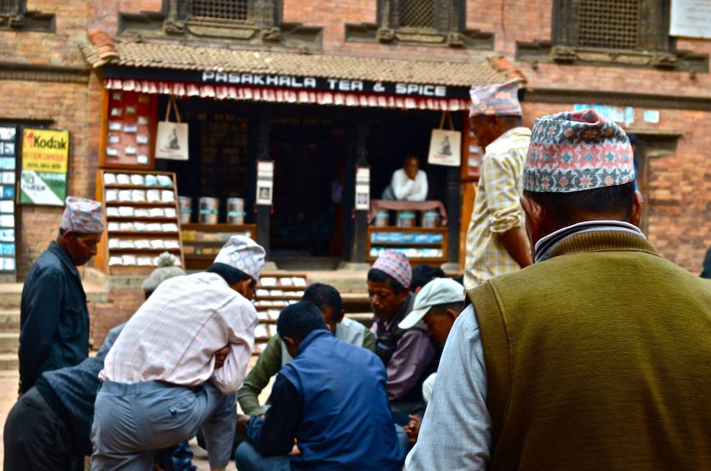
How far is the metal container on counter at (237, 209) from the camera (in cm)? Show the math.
Opposite edges: (236, 197), (236, 224)
Physical size ≈ 40.8 cm
Size in pixels = 224 − 197 = 27 px
Focal length ≈ 900 px
Distance from the camera = focal length × physical size / size in pixels = 900 × 40.8 / 27 = 1360.0 cm
